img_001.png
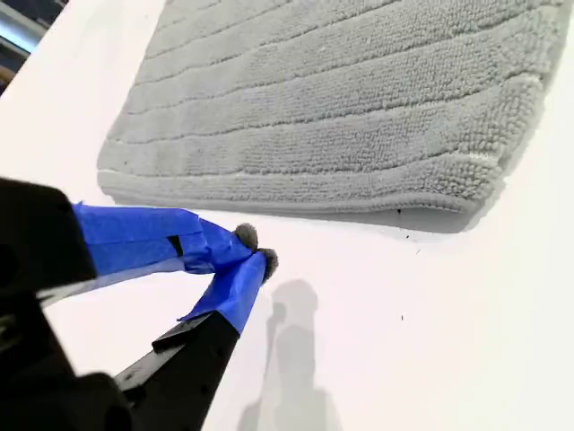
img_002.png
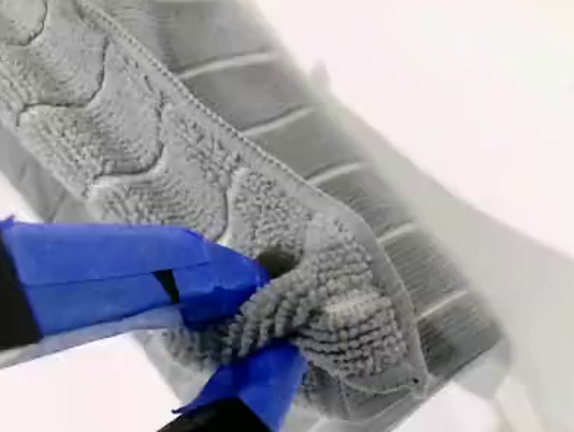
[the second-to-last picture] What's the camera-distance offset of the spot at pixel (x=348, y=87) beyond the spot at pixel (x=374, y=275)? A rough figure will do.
approximately 3 cm
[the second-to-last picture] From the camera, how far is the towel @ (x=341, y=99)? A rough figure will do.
approximately 16 cm
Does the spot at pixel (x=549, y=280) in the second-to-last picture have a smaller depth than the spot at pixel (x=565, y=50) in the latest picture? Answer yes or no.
yes
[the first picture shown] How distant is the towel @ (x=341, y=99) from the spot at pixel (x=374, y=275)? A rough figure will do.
approximately 7 cm
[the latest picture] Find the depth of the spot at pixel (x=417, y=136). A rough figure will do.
approximately 20 cm
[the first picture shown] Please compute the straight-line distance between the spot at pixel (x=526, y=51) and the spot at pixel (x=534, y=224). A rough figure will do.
approximately 5 cm
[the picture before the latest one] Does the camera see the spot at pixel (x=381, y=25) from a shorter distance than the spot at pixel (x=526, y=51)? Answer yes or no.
no
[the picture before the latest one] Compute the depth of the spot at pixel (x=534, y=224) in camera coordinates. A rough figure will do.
approximately 11 cm
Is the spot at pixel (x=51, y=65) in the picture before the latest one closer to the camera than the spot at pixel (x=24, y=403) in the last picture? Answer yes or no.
no
